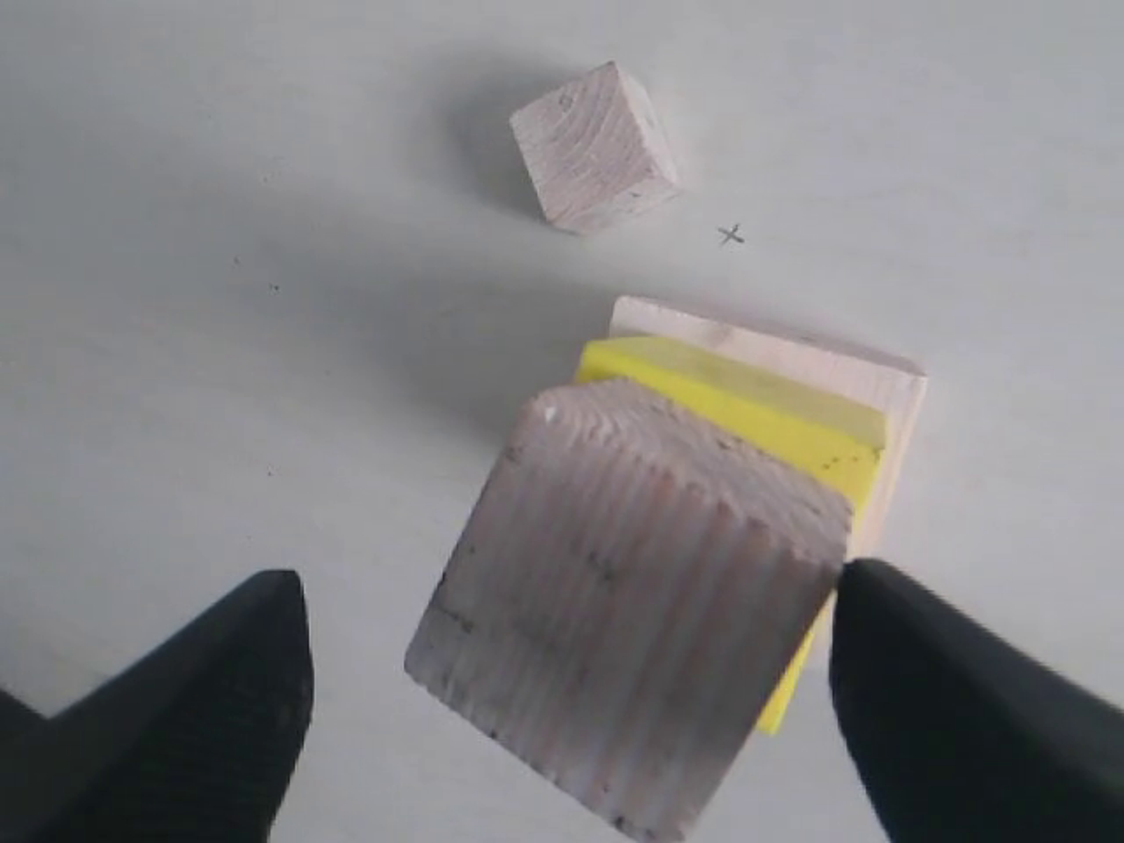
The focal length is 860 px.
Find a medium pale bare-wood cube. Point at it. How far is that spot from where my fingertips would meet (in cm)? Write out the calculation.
Where the fingertips would meet: at (570, 628), depth ~ 12.0 cm
Medium pale bare-wood cube: at (590, 139), depth ~ 27.4 cm
Ahead = object depth - fingertip depth = 27.4 - 12.0 = 15.4 cm
Right of the fingertips ~ 0.8 cm
Down from the fingertips ~ -11.1 cm
Distance = sqrt(ahead**2 + right**2 + down**2) = sqrt(15.4**2 + 0.8**2 + (-11.1)**2) = 19.0 cm
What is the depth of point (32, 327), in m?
0.418
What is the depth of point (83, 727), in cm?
7.9
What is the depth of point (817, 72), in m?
0.289
